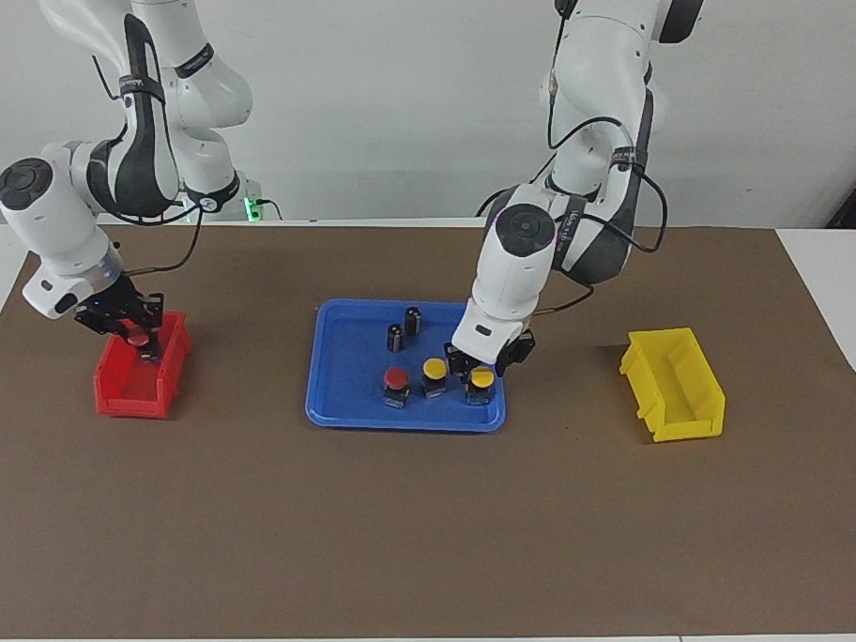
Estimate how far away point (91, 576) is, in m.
0.823
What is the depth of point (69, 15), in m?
0.725
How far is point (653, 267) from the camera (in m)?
1.184
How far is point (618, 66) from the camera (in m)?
0.715
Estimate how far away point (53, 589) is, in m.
0.811
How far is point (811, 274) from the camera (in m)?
1.193
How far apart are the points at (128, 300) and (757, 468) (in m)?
1.026
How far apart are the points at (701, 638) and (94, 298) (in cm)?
96.5
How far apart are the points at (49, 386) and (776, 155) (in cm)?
218.3
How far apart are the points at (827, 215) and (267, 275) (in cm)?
209.9
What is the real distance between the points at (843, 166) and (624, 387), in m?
1.595
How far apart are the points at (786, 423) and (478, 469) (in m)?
0.546
